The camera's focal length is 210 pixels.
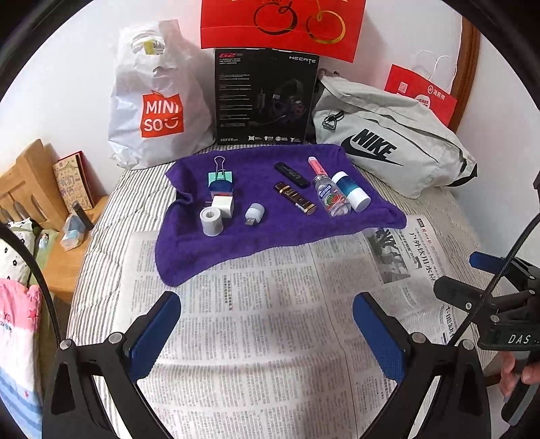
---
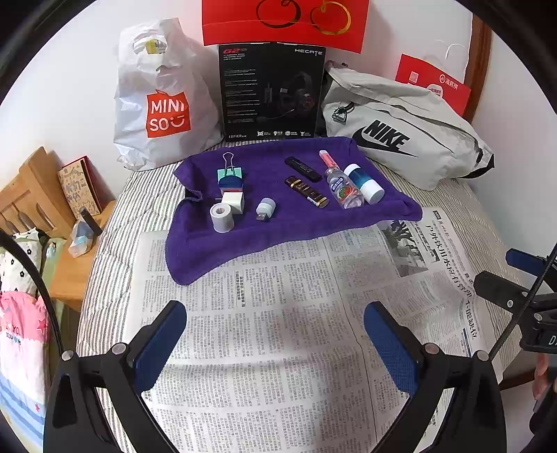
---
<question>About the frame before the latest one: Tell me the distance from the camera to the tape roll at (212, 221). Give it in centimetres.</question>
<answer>The tape roll at (212, 221) sits about 26.7 cm away.</answer>
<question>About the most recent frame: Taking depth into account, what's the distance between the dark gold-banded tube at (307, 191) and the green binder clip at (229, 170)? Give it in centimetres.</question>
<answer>They're about 13.8 cm apart.</answer>
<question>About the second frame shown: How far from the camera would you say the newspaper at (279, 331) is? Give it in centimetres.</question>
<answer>Approximately 21.7 cm.</answer>
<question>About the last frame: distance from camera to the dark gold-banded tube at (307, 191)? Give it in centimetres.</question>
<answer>That's 33.0 cm.</answer>
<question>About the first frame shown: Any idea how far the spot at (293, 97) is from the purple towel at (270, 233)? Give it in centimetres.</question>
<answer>31.9 cm</answer>
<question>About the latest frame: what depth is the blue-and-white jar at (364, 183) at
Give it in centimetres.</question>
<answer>Estimated at 32.2 cm.</answer>
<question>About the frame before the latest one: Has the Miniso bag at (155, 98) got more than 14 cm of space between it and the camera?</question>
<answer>yes</answer>
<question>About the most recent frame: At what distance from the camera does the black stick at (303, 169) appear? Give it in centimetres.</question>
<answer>Estimated at 36.6 cm.</answer>
